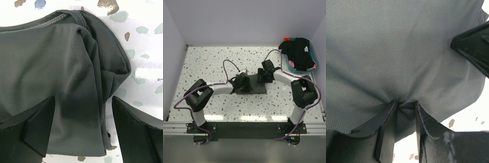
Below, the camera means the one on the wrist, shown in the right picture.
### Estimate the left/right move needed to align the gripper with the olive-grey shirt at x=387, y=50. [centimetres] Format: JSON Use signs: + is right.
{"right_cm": -1.7}

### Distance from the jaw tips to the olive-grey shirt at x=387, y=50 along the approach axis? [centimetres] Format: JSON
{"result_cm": 2.8}

